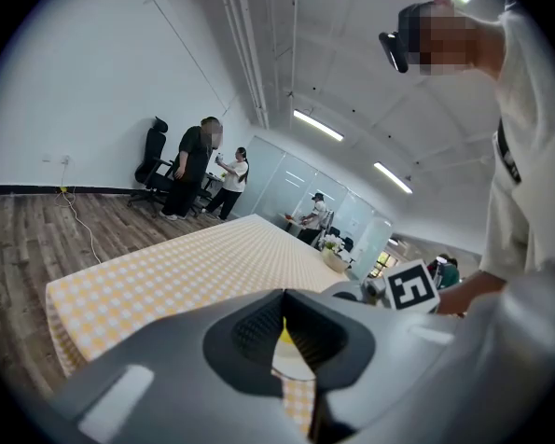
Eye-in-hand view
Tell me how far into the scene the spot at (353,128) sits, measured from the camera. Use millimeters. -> 2752 millimeters
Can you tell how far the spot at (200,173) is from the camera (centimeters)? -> 170 centimeters
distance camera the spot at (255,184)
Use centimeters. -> 382 centimeters
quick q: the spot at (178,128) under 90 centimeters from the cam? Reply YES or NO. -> NO
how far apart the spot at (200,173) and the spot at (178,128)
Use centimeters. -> 95 centimeters
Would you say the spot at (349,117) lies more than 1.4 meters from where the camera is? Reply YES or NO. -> YES
